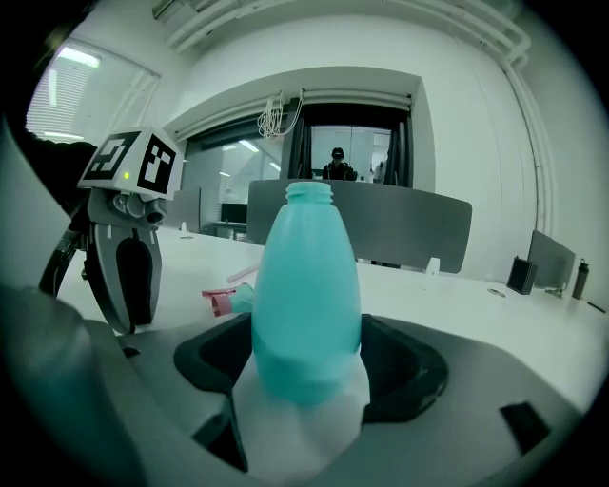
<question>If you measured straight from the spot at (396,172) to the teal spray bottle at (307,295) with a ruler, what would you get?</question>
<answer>1094 millimetres.</answer>
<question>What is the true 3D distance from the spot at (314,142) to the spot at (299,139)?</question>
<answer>288 millimetres.</answer>
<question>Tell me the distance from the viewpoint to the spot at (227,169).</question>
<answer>1369 millimetres.</answer>
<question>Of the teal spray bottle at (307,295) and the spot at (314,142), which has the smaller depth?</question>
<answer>The teal spray bottle at (307,295).</answer>
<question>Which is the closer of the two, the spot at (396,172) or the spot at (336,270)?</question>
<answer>The spot at (336,270).</answer>
